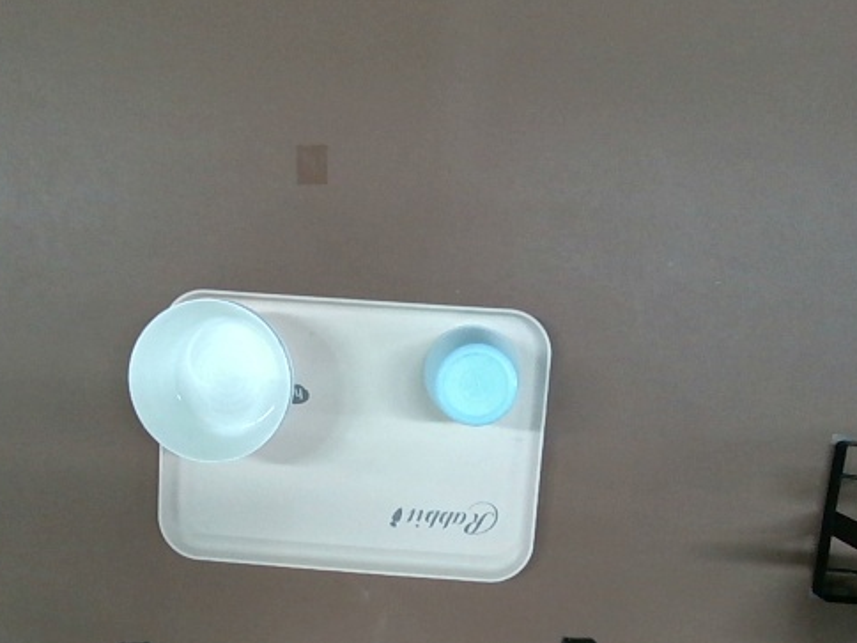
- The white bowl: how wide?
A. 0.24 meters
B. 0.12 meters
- B
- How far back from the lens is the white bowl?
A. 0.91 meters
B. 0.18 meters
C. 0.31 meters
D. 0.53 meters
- D
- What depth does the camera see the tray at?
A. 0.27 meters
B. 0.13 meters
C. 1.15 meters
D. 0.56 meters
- D
